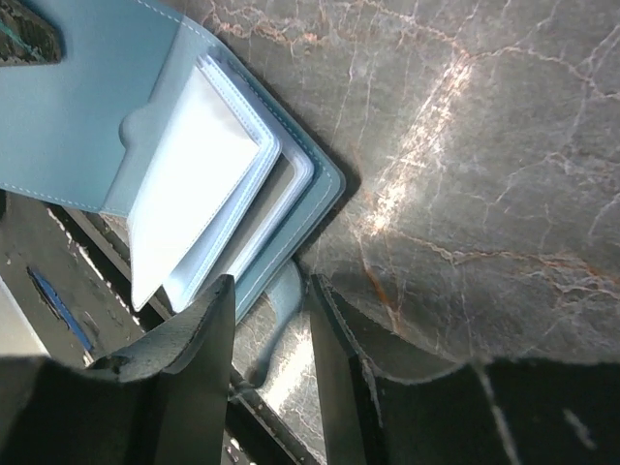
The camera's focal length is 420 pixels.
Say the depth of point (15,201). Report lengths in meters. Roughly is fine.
~0.32 m
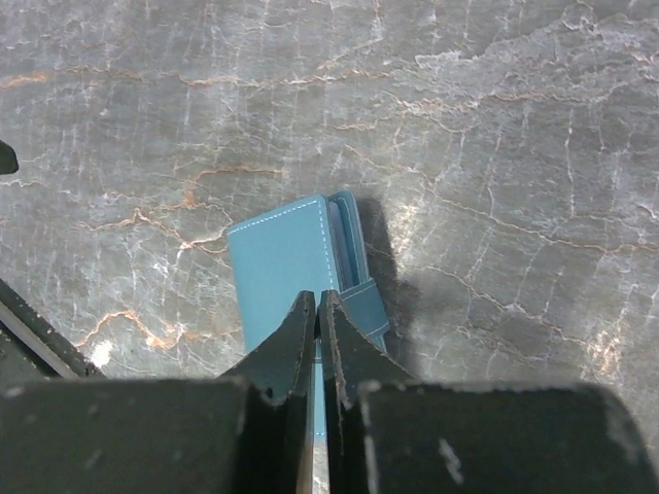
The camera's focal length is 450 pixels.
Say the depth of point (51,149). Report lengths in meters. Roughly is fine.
~0.33 m
